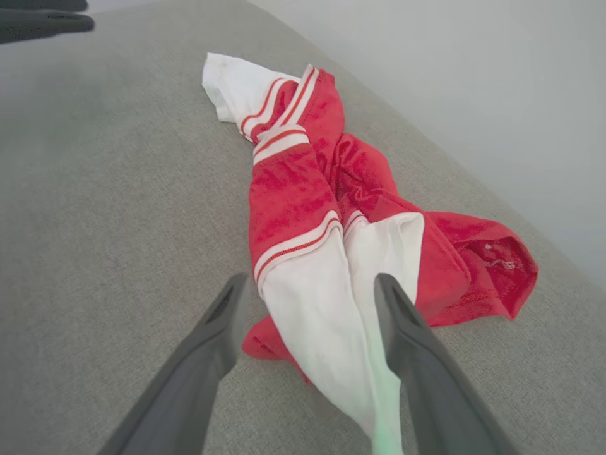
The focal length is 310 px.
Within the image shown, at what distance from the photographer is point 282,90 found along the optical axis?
301 millimetres

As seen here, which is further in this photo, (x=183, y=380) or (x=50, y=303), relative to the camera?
(x=50, y=303)

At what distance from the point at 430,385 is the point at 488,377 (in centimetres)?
18.5

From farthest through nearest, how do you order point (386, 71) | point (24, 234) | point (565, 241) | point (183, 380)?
point (386, 71) > point (565, 241) > point (24, 234) > point (183, 380)

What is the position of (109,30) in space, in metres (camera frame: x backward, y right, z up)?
(-0.419, -0.266, 0.272)

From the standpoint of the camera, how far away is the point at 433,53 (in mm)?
424

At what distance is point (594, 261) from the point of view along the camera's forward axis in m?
0.380

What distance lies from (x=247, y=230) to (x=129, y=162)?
0.428ft

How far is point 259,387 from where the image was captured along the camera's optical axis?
0.636 ft

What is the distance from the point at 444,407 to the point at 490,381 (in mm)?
188

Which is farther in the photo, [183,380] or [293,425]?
[293,425]

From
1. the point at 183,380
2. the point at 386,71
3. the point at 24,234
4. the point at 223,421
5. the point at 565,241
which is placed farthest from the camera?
the point at 386,71

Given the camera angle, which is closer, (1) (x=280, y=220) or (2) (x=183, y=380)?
(2) (x=183, y=380)

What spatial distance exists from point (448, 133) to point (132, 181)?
1.392 ft

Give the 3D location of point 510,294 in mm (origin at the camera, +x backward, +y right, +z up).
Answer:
(-210, 143, -46)

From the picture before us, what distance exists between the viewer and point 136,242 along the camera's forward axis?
23.9 cm

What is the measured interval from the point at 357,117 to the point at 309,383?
284 mm

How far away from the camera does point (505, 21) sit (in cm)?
34.1

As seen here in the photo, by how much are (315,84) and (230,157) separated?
0.352 ft

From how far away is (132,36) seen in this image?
1.355 ft

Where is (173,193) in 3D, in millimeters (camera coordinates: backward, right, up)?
(-265, -110, 28)

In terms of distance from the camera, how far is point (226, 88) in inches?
12.84

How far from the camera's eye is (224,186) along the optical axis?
27.3 centimetres
